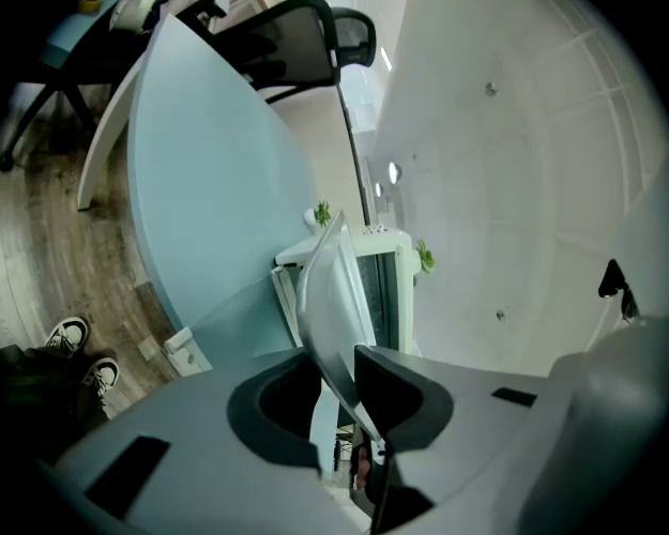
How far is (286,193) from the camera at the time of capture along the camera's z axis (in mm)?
431

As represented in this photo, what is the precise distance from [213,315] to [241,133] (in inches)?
12.38

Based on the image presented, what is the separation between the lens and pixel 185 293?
138mm

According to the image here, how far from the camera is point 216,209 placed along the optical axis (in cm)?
19.0

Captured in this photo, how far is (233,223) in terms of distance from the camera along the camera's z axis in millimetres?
226

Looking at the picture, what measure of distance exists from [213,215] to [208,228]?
0.071ft

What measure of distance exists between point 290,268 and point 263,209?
13.9 centimetres

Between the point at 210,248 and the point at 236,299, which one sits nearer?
the point at 210,248

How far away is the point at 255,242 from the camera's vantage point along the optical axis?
280 millimetres

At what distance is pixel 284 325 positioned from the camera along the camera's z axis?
33.7 centimetres

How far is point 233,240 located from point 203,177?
10.1 cm

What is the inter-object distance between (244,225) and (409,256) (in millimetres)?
291

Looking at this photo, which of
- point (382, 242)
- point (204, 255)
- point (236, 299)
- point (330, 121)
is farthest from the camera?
point (330, 121)

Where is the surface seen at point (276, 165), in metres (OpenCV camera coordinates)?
(-0.152, -0.269, 0.371)

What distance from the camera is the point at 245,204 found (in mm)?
254

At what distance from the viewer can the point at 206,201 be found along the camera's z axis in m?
0.171

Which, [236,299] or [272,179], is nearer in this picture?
[236,299]

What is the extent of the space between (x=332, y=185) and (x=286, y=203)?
0.483 meters

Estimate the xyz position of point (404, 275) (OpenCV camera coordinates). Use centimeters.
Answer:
(12.4, 1.4, 27.5)

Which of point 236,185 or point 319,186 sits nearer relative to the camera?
point 236,185

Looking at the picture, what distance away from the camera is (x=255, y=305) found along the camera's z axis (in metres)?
0.257

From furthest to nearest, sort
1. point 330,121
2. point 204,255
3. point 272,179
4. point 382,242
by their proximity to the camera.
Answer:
point 330,121 > point 272,179 > point 382,242 > point 204,255

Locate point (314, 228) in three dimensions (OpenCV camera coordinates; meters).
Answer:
(-0.082, -0.159, 0.643)
